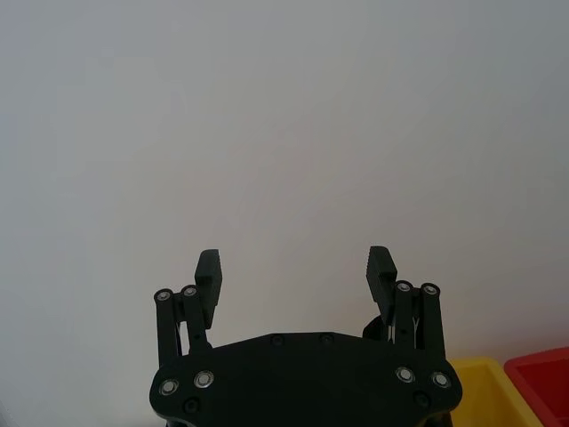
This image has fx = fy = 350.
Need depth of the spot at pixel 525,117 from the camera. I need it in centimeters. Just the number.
31.3
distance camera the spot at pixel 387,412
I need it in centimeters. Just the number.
9.0
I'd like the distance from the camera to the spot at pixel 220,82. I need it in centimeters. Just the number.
31.7
